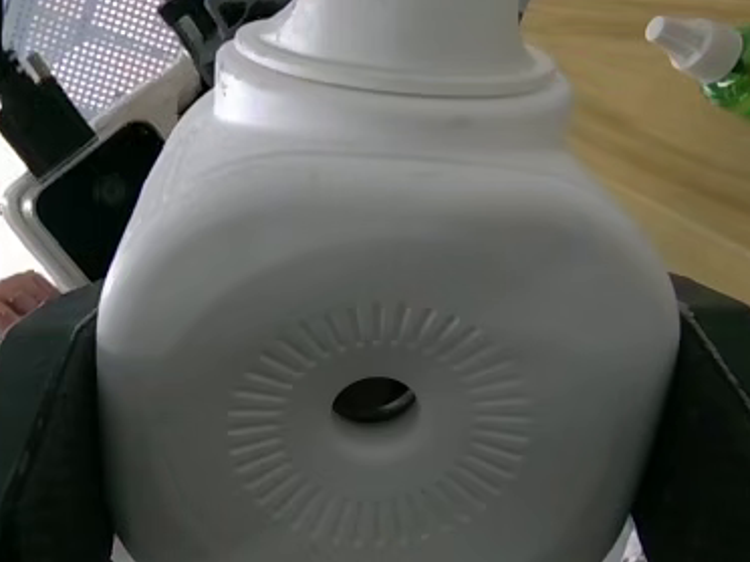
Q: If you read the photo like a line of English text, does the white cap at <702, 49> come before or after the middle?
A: after
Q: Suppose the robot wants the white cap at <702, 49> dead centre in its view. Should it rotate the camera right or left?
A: right
